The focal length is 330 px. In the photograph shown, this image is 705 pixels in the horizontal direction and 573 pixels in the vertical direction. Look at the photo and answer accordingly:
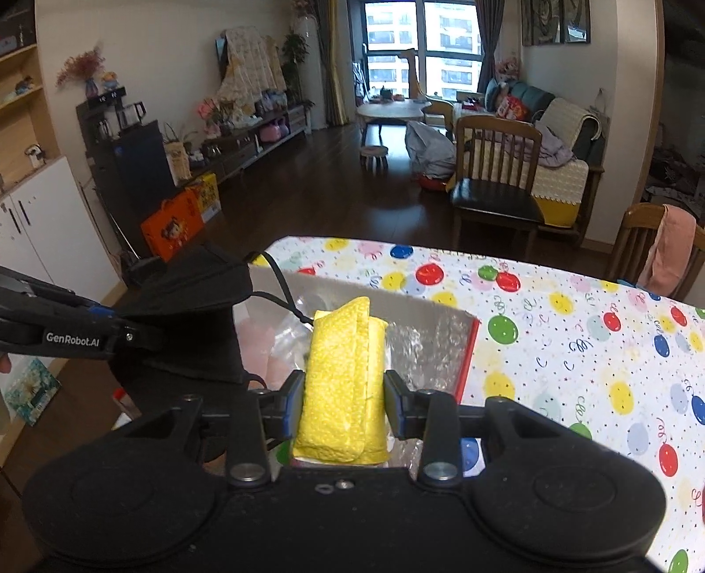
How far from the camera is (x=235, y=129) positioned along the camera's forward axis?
8.902ft

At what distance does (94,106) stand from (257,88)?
6.545ft

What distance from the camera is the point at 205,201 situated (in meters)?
2.211

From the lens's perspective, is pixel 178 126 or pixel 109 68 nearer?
pixel 109 68

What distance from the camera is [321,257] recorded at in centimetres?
54.0

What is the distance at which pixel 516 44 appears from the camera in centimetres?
269.9

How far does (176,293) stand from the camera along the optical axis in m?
0.199

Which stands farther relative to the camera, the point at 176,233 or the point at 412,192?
the point at 412,192

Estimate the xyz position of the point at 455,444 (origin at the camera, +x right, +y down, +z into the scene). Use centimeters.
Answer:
(2.7, 3.5, 7.2)

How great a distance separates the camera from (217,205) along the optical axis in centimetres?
236.4

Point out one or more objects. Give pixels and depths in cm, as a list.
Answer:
- folded yellow cloth (344, 375): 14.4 cm
- balloon-print cloth (573, 335): 36.8 cm
- mask (198, 318): 19.4 cm

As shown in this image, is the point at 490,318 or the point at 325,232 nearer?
the point at 490,318

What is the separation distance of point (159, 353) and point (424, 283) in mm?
375

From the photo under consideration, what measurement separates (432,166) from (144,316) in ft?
7.670

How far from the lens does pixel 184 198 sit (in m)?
1.999

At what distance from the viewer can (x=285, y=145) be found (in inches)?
142.00

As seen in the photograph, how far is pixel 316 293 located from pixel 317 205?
2.095 m

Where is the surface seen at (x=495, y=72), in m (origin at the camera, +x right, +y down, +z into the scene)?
(1.924, -2.933, 3.140)
